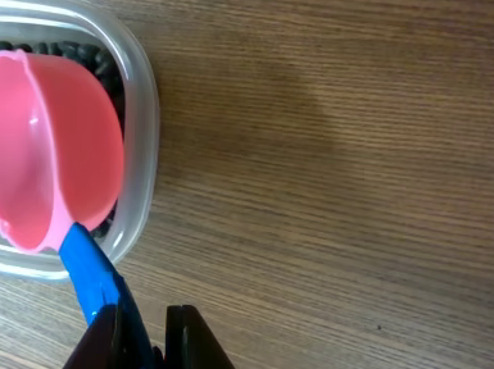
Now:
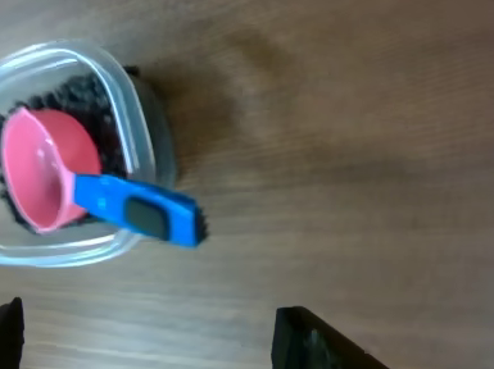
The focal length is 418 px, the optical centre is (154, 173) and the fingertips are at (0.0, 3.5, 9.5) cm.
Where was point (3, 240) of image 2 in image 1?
out of view
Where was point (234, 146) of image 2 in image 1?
[224, 185]
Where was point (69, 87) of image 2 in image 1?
[61, 52]
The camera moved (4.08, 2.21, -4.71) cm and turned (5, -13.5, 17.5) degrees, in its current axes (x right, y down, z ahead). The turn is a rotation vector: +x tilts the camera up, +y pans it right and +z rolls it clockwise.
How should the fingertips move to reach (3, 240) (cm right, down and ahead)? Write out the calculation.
Match in image 1: out of view, so can't triangulate
Depth by eye ≈ 27.9 cm
Right of the camera = (x − centre x) × depth ÷ focal length = (3 − 154) × 27.9 ÷ 418 = -10.1 cm
Down from the camera = (y − centre y) × depth ÷ focal length = (240 − 173) × 27.9 ÷ 418 = 4.5 cm
Offset = (right, down, depth) − fingertips = (-10.1, 4.5, 27.9) − (0.0, 3.5, 9.5) = (-10.1, 1.0, 18.4) cm
Between the fingers? no
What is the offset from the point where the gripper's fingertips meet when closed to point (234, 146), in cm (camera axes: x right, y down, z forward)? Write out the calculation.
Match in image 1: (224, 185)
Lens distortion: small
With the camera's turn undone = (224, 185) rotated by (-5, 13.5, -17.5) degrees = (337, 184)
Disparity in x = 337 − 234 = 103 px
Pixels from centre = 337 − 154 = 183 px
Depth = (focal length × move right − pixels from centre × move ahead) ÷ disparity = (418 × 4.08 − 183 × (-4.71)) ÷ 103 = (1705.44 − (-861.93)) ÷ 103 = 2567.37 ÷ 103 = 24.9 cm
Right of the camera = (x − centre x) × depth ÷ focal length = (234 − 154) × 24.9 ÷ 418 = 4.8 cm
Down from the camera = (y − centre y) × depth ÷ focal length = (146 − 173) × 24.9 ÷ 418 = -1.6 cm
Offset = (right, down, depth) − fingertips = (4.8, -1.6, 24.9) − (0.0, 3.5, 9.5) = (4.8, -5.1, 15.4) cm
Between the fingers? no
